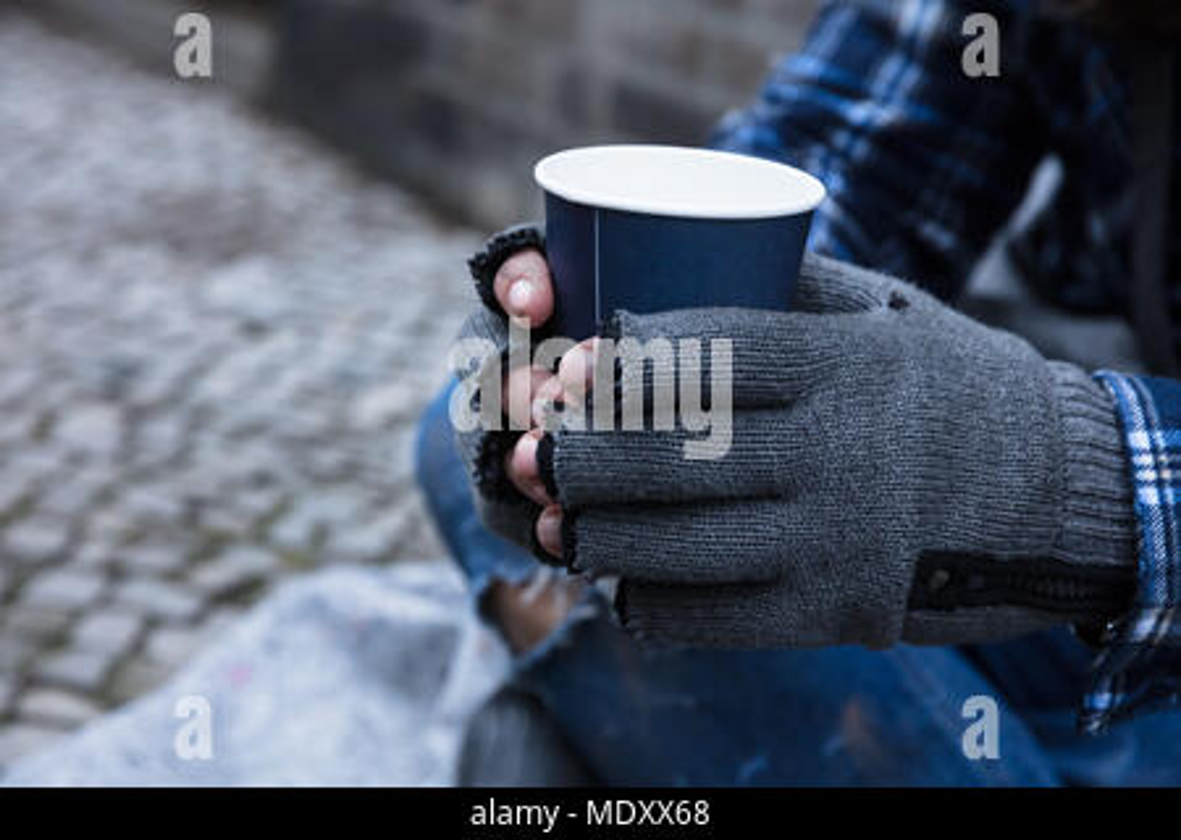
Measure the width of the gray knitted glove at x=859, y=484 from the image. A gripper closing on the gray knitted glove at x=859, y=484 needs an opening of about 10.4 centimetres.
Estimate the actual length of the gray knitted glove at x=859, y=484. The real-world length of the gray knitted glove at x=859, y=484 comes to approximately 16.0 centimetres.
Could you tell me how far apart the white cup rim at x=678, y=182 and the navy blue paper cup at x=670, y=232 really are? The direct distance between the white cup rim at x=678, y=182 and the navy blue paper cup at x=670, y=232 works out to 6.1 centimetres.
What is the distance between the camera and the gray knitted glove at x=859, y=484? The gray knitted glove at x=859, y=484 lies at roughly 51.1 centimetres from the camera.
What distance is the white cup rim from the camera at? The depth of the white cup rim is 55.3 centimetres.
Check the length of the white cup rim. The longest side of the white cup rim is approximately 8.5 centimetres.
